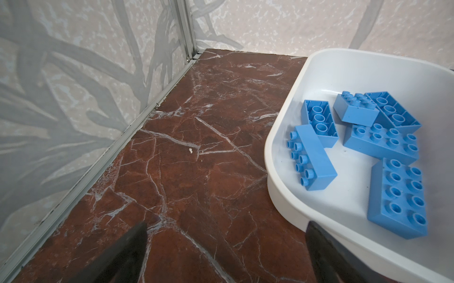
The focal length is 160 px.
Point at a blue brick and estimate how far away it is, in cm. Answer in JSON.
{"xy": [396, 210], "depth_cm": 14.1}
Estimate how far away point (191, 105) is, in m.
0.279
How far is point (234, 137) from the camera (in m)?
0.228
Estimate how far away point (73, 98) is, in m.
0.233
